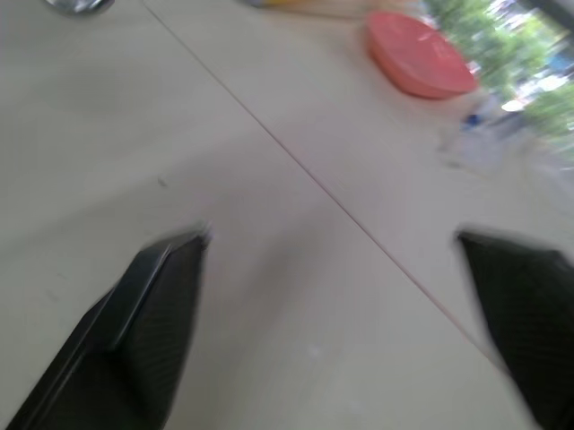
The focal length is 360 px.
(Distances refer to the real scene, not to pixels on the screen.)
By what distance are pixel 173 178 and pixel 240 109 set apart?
9.6cm

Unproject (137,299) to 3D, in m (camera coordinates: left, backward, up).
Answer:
(0.026, -0.062, -0.015)

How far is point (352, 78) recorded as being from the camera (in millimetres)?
392

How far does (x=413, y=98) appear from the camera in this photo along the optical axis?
41.3 cm

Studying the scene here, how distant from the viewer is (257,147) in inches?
10.58

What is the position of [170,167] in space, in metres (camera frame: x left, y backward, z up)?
(0.072, -0.226, 0.031)

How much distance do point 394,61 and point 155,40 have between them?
10.49 inches

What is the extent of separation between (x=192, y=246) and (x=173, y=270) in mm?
13

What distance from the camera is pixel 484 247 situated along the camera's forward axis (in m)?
0.086

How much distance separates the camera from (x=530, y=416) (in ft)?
0.230

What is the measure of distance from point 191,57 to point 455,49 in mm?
425

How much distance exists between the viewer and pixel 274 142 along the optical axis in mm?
278

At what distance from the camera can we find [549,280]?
0.066 meters

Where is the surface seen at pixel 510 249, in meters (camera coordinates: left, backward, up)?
(-0.050, -0.077, -0.008)

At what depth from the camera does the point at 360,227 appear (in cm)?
26.1

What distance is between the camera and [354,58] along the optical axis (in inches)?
16.56
